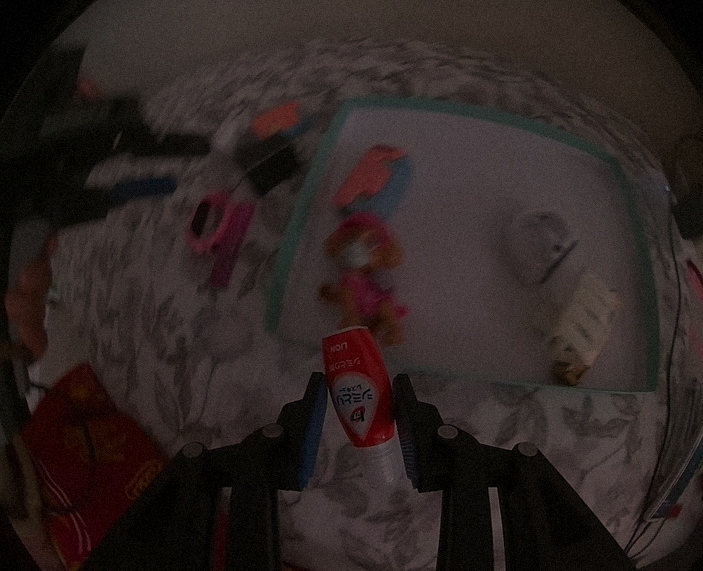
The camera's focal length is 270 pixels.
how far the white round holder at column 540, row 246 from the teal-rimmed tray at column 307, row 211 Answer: The estimated distance from the teal-rimmed tray at column 307, row 211 to the white round holder at column 540, row 246 is 17.7 cm.
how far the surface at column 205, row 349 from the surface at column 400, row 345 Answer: A straight line from the surface at column 205, row 349 to the surface at column 400, row 345 would be 15.2 cm long.
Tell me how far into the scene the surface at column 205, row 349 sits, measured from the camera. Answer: The surface at column 205, row 349 has a depth from the camera of 19.4 cm.
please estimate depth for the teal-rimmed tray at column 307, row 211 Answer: The distance between the lens and the teal-rimmed tray at column 307, row 211 is 18.6 cm.
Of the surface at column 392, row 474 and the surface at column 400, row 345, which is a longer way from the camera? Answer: Of the surface at column 392, row 474 and the surface at column 400, row 345, the more distant from the viewpoint is the surface at column 400, row 345.
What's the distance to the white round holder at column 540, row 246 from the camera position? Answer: The z-distance from the camera to the white round holder at column 540, row 246 is 16.6 cm.
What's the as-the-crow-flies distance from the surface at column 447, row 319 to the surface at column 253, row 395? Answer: Between the surface at column 447, row 319 and the surface at column 253, row 395, the distance is 14.4 cm.
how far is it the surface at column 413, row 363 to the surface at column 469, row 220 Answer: Straight-line distance, the surface at column 413, row 363 to the surface at column 469, row 220: 11.2 cm.
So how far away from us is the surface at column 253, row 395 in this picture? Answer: Relative to the camera, the surface at column 253, row 395 sits at a depth of 17.8 cm.
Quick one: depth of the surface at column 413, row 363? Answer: Judging by eye, the surface at column 413, row 363 is 16.4 cm from the camera.
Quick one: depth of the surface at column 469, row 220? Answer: The camera is separated from the surface at column 469, row 220 by 18.1 cm.
